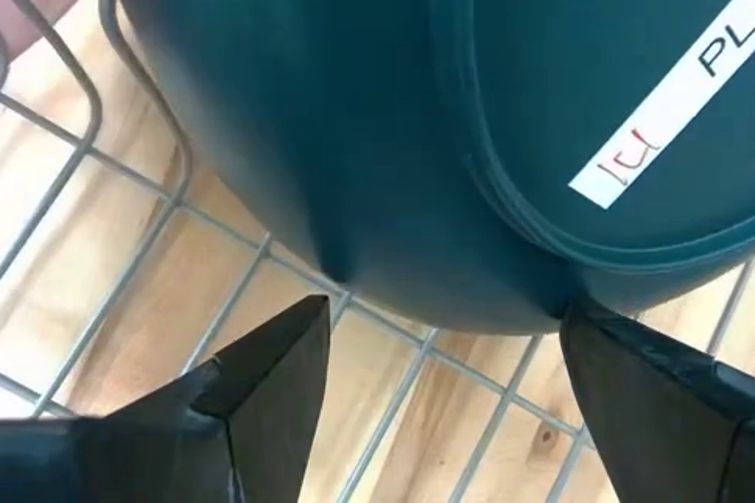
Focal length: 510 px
sideways move to the white label (m): 0.023 right
